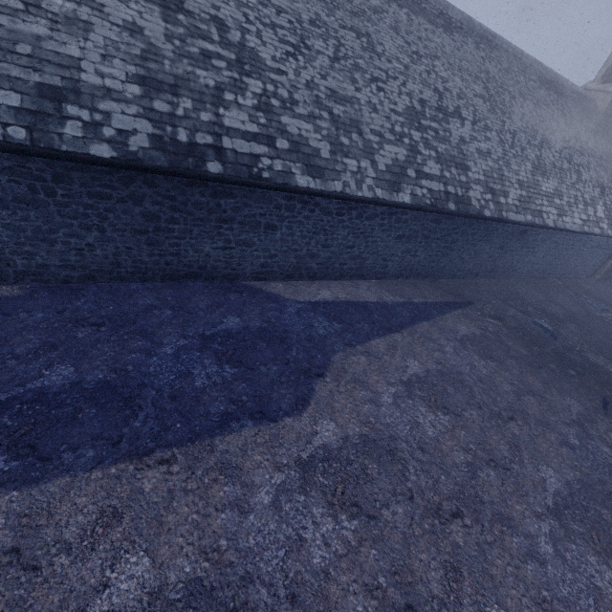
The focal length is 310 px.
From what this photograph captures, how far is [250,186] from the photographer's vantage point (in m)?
7.04

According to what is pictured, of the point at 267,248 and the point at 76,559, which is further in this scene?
the point at 267,248

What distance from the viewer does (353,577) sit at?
4.00 m

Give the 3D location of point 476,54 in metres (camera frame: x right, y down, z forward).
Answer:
(7.36, -10.87, 13.20)

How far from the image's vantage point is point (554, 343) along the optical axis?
11.0m

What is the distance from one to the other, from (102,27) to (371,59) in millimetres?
7628

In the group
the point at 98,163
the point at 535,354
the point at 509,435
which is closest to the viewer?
the point at 98,163

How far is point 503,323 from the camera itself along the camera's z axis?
11.2m

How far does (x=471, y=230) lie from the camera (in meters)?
11.8

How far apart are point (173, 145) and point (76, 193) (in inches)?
82.1

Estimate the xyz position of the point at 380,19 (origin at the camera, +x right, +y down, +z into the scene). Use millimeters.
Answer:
(2539, -9813, 10484)

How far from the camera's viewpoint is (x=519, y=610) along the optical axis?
420 centimetres

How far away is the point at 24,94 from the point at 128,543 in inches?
281

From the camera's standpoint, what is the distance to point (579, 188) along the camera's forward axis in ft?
52.1

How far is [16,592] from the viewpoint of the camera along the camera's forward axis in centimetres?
315

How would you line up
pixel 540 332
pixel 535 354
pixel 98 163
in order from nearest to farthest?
pixel 98 163 → pixel 535 354 → pixel 540 332

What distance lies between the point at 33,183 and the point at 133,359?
12.0 ft

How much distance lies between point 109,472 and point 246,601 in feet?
7.88

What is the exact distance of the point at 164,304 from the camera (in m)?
7.19

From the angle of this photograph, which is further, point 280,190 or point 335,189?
point 335,189

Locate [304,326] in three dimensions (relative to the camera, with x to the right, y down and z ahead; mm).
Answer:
(-37, 533, 7930)

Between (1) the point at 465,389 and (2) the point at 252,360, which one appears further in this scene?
(1) the point at 465,389

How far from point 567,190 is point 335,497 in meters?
18.4
